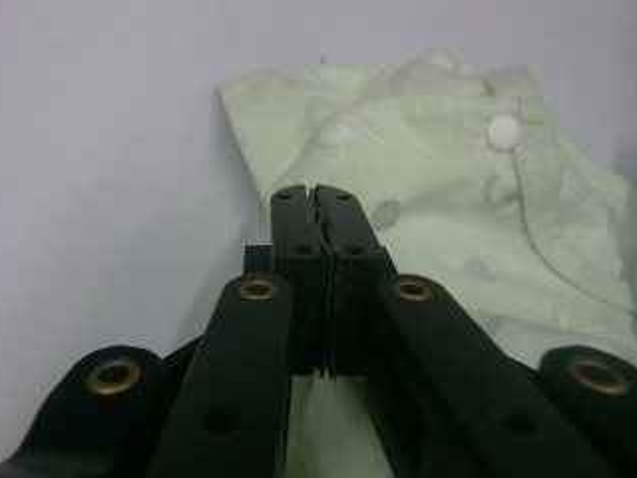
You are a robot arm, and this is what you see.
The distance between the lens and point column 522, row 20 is 19.1 centimeters.
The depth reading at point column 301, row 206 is 10.1 centimeters.
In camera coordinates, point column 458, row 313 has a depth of 7.0 centimeters.
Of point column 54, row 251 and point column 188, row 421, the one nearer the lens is point column 188, row 421.
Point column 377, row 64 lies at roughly 16.7 centimeters from the camera.
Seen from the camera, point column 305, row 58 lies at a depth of 16.4 centimeters.
